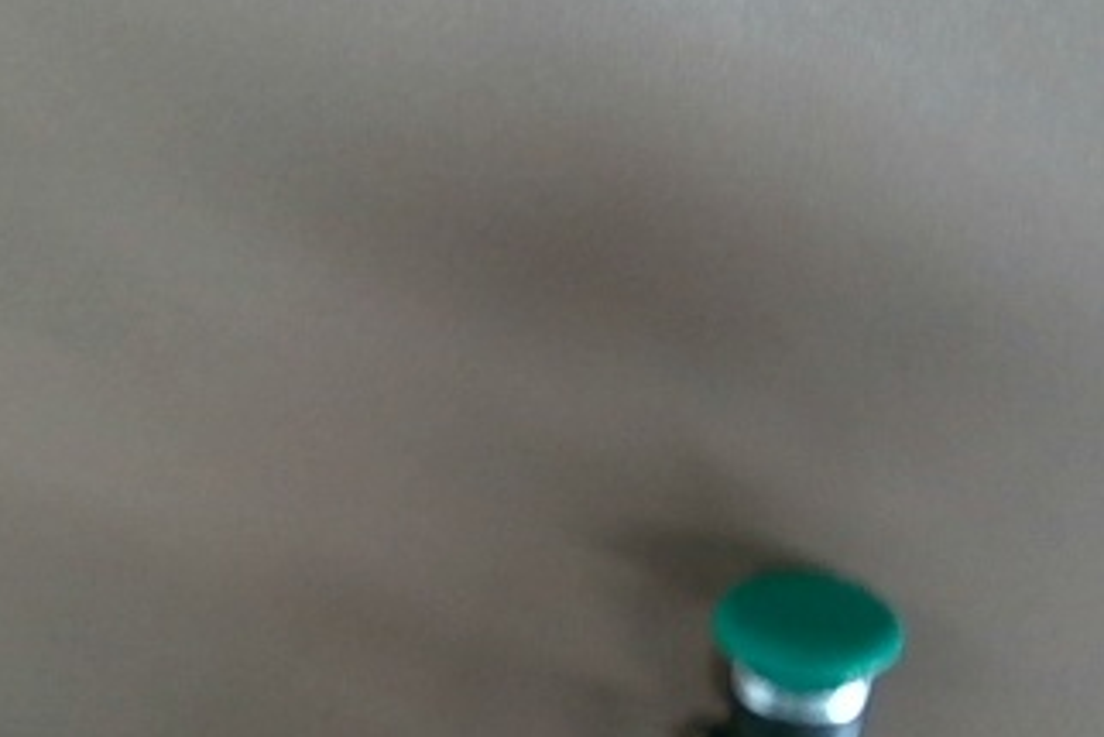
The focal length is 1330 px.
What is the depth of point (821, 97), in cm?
26.0
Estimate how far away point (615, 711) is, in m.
0.308
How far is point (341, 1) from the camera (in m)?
0.261
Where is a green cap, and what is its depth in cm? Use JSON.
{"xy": [810, 632], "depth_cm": 26.8}
